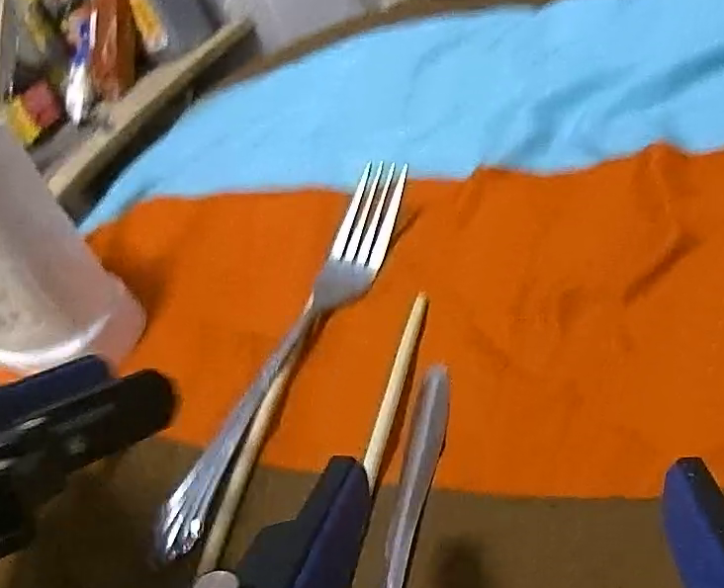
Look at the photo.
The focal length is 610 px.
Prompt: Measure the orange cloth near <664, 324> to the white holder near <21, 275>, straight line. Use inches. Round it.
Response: 11 inches

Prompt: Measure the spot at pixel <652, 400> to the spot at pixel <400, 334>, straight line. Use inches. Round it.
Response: 4 inches

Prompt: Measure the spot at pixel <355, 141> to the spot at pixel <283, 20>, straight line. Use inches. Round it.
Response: 23 inches

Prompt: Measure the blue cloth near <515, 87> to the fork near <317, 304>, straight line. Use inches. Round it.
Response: 6 inches

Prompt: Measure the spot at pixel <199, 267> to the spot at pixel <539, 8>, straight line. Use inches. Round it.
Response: 10 inches

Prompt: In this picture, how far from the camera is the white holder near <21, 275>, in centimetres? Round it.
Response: 26 centimetres

